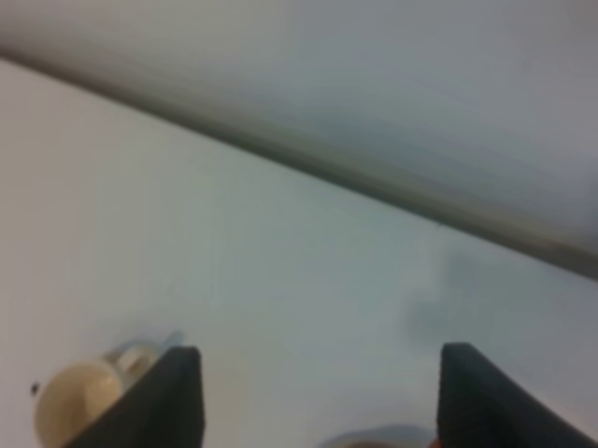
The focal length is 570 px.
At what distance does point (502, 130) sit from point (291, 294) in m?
0.163

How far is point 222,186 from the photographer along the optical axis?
41.2cm

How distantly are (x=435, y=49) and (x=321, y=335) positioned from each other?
0.180 m

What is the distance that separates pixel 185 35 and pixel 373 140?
15.1 cm

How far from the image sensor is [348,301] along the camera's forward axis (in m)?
0.361

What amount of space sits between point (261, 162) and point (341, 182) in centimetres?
7.7

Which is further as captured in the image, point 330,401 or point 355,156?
point 355,156

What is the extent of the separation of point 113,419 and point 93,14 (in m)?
0.411

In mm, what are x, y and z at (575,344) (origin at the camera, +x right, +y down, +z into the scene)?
(157, 69, 329)

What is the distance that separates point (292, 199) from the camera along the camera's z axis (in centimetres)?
39.9

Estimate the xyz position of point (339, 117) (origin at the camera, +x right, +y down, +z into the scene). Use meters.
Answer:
(0.027, -0.076, 0.398)

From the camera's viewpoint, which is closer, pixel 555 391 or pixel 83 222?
pixel 555 391

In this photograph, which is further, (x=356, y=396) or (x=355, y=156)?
(x=355, y=156)

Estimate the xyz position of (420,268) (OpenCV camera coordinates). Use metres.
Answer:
(0.076, 0.027, 0.363)

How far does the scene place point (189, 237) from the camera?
398mm

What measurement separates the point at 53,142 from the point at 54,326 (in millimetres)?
152

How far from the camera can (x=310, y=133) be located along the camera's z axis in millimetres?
433

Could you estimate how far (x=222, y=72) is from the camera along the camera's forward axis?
0.419m

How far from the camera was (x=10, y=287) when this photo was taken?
0.402m

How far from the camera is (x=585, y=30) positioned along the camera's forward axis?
259mm

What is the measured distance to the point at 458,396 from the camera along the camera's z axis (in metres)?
0.112
